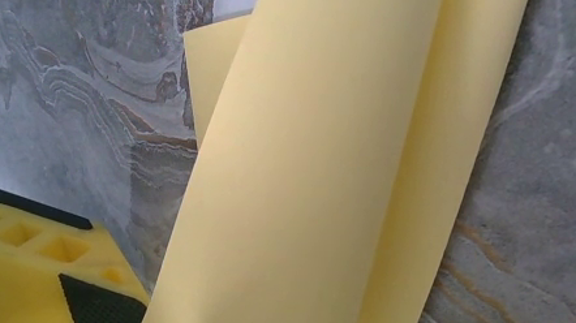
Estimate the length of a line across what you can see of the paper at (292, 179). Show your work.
Real span ~ 4.6 cm
Opposite edges: (201, 148), (449, 232)
Span in pixels = sqrt((449 - 201)**2 + (232 - 148)**2) = 262 px
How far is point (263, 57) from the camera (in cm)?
8.4
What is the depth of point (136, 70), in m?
0.135
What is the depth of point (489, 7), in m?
0.072
